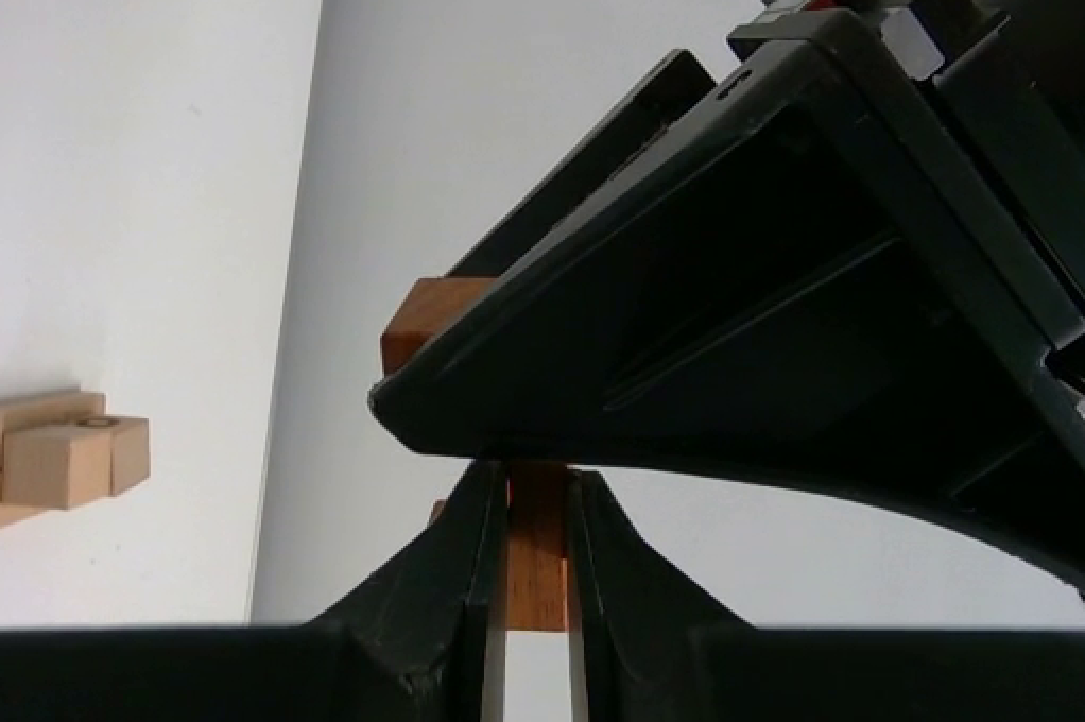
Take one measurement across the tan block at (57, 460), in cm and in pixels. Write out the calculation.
Physical span: about 3.4 cm
Edges: (57, 425), (57, 508)
Span in pixels = 508 - 425 = 83 px
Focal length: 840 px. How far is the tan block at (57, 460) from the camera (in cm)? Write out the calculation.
Depth = focal length * physical span / span in pixels = 840 * 3.4 / 83 = 34.4 cm
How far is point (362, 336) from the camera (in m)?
0.742
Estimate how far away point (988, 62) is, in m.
0.104
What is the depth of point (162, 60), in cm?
45.6
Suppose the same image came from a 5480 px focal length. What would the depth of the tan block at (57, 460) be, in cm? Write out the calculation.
Depth = focal length * physical span / span in pixels = 5480 * 3.4 / 83 = 224.5 cm
